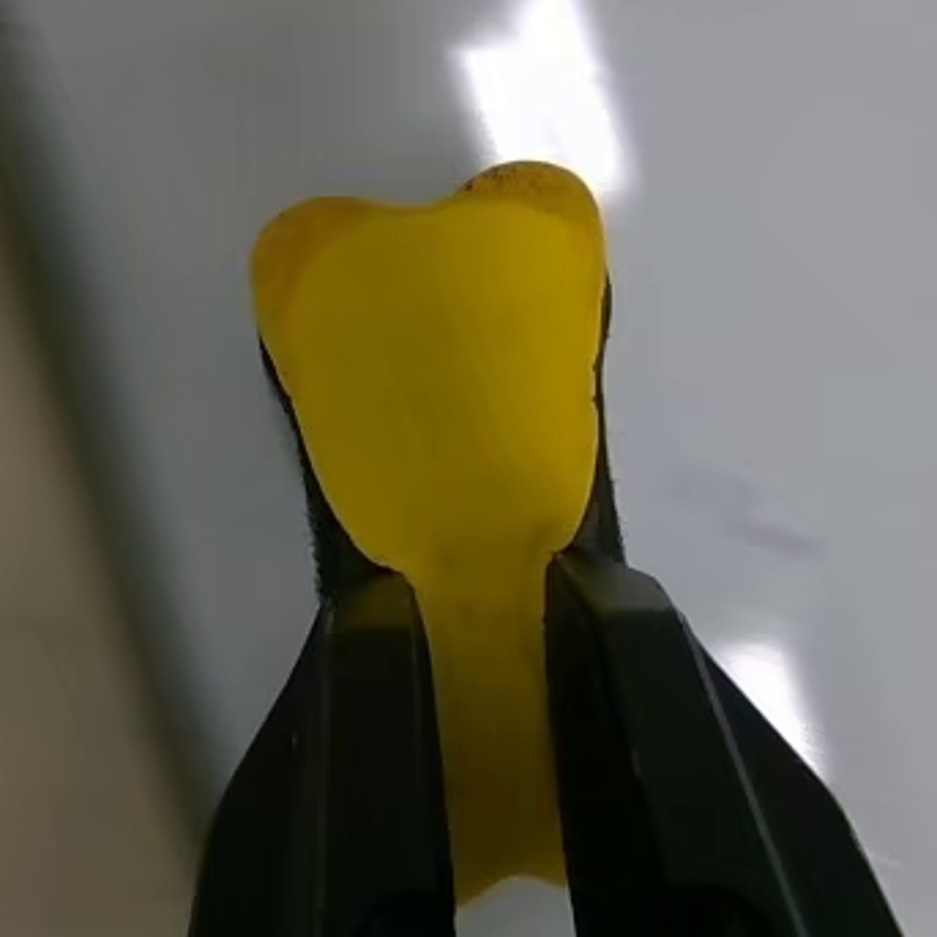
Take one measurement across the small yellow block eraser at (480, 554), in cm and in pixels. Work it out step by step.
True size ≈ 6.2 cm
Opposite edges: (417, 206), (540, 877)
Size in the image = √((540 − 417)² + (877 − 206)²) = 682 px
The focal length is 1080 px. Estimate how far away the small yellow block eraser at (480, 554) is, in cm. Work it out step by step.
Distance = focal length × true size / size in the image = 1080 × 6.2 / 682 = 9.8 cm
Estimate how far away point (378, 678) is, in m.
0.075
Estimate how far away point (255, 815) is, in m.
0.069
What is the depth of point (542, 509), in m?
0.096
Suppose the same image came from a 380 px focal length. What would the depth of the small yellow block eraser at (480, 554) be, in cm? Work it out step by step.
Distance = focal length × true size / size in the image = 380 × 6.2 / 682 = 3.5 cm
